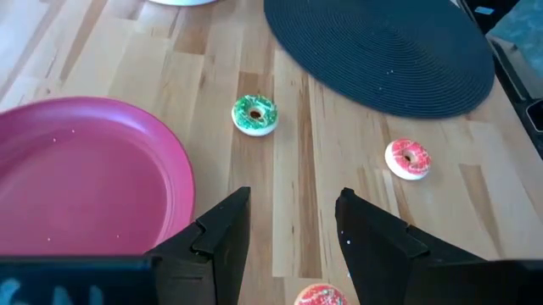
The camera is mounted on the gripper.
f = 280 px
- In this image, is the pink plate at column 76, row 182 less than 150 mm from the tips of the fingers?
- nope
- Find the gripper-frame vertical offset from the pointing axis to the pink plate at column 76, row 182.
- down 47 mm
